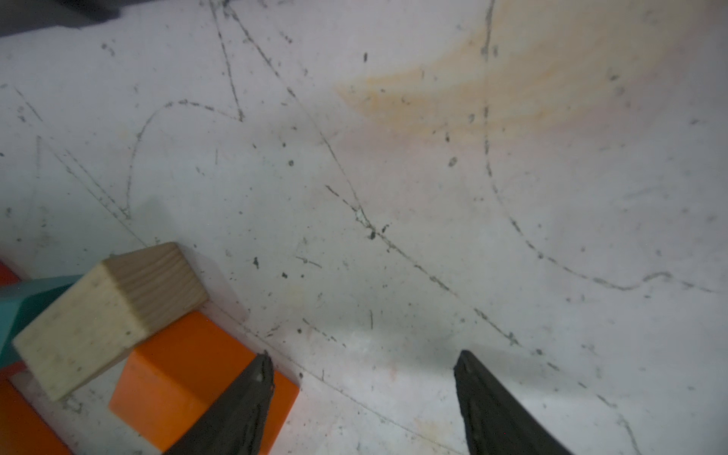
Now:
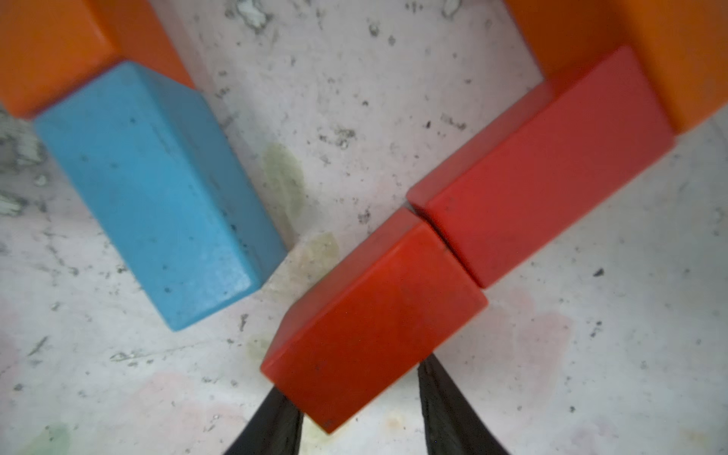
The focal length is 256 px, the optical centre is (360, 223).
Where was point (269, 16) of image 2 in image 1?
[80, 403]
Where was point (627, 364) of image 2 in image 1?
out of view
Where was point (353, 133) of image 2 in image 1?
[140, 451]
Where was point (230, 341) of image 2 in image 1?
out of view
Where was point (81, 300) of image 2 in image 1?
out of view
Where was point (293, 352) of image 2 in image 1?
moved
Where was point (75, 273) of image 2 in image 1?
out of view
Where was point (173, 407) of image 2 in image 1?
out of view
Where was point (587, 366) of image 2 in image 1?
out of view
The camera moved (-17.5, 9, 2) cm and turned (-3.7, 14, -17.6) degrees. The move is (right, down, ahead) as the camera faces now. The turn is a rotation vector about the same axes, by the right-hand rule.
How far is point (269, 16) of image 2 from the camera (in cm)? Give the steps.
In image 1: (80, 403)
Lens distortion: small, but non-square pixels can throw off triangulation
Estimated depth ~ 8.1 cm
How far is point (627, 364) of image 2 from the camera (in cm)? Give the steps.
In image 1: out of view, so can't triangulate
Estimated depth ~ 10.7 cm
